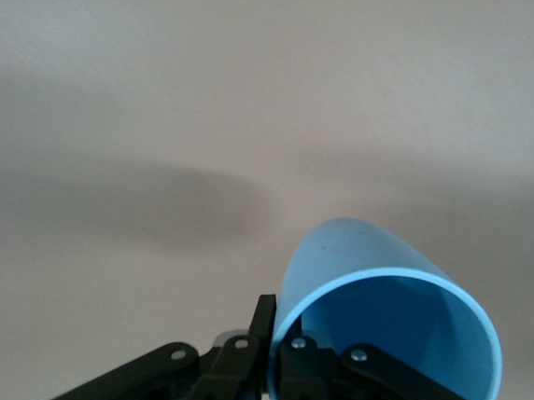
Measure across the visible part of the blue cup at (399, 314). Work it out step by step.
Real size ≈ 7.0 cm
Edge pixels: (276, 315), (486, 314)
Size in the image = √((486 - 276)² + (315 - 314)²) = 210 px
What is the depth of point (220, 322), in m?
0.36
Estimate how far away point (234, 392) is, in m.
0.09
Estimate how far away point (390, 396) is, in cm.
9.5
